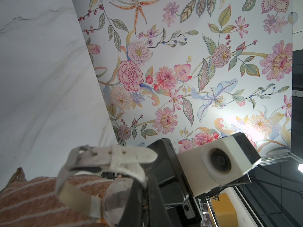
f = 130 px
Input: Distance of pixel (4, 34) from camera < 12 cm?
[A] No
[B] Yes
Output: [A] No
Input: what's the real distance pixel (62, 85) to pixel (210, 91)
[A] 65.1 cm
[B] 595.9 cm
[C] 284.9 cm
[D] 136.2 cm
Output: [A] 65.1 cm
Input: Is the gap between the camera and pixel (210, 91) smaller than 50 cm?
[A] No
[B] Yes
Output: [A] No
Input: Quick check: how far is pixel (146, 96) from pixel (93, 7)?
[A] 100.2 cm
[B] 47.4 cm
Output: [B] 47.4 cm
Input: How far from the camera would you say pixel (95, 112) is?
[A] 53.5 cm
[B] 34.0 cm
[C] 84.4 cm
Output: [A] 53.5 cm
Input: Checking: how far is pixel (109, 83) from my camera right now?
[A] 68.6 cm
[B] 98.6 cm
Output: [A] 68.6 cm
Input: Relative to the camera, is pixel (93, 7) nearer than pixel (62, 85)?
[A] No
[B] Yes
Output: [A] No
